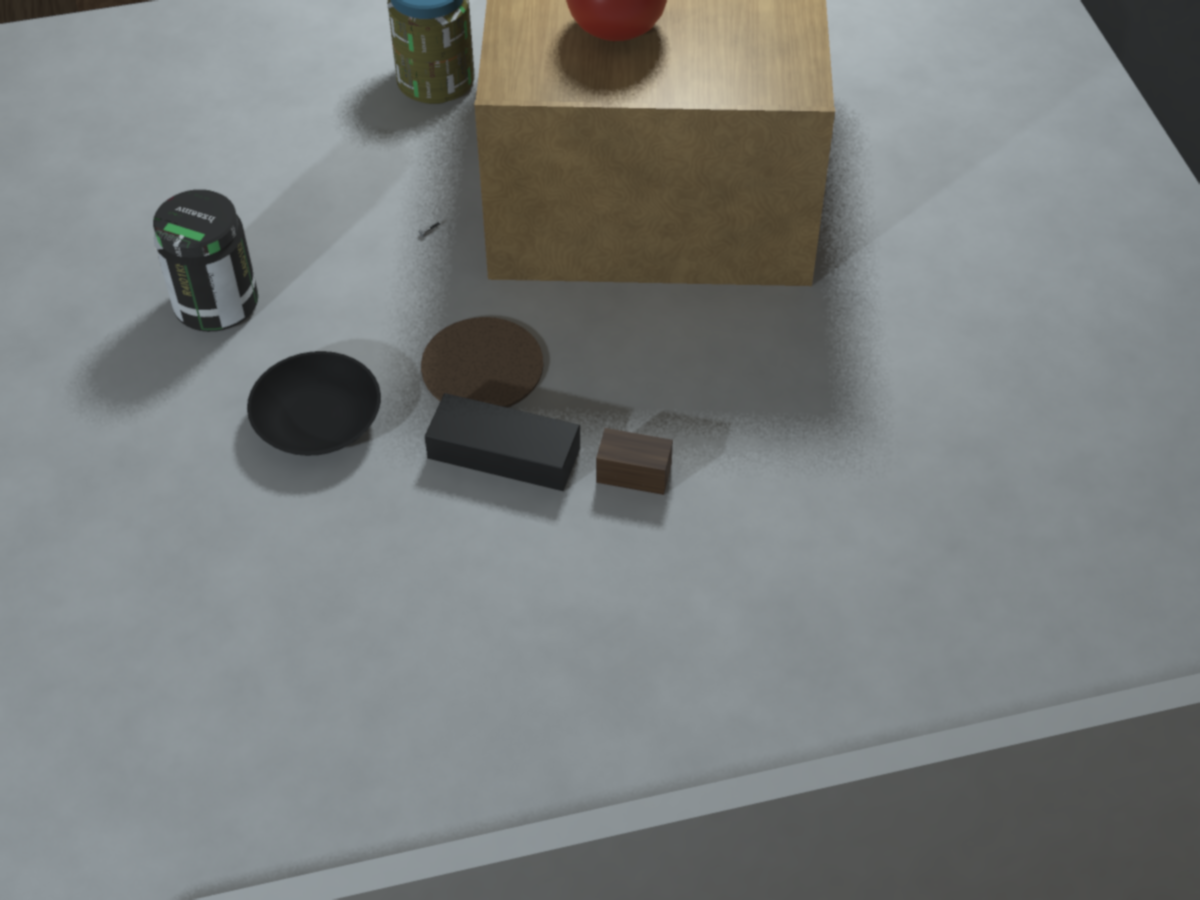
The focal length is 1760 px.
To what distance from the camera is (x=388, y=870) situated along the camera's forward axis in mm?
1072

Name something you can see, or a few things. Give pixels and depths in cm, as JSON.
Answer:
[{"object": "block", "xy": [634, 461], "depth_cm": 137.8}, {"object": "box", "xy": [503, 441], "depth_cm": 139.3}]

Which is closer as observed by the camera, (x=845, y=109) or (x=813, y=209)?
(x=813, y=209)

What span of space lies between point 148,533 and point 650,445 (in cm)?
39.9

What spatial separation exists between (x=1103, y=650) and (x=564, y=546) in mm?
413

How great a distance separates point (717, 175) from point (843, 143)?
0.843 ft

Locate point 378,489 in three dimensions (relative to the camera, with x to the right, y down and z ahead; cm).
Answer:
(-17.6, 3.1, 140.3)

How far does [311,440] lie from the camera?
1.43 meters

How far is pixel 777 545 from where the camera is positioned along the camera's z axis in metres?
1.37

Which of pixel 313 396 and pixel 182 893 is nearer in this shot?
pixel 182 893

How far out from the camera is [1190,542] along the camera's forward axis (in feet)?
4.49

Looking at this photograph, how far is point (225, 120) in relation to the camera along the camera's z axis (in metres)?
1.67

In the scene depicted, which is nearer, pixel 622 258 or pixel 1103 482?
pixel 1103 482

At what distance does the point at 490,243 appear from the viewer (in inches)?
59.31

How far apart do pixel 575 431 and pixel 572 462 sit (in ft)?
0.09

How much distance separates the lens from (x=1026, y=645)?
1.31 m

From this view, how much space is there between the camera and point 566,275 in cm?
153.5

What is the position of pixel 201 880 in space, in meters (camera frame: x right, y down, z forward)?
(-0.271, 0.293, 1.200)
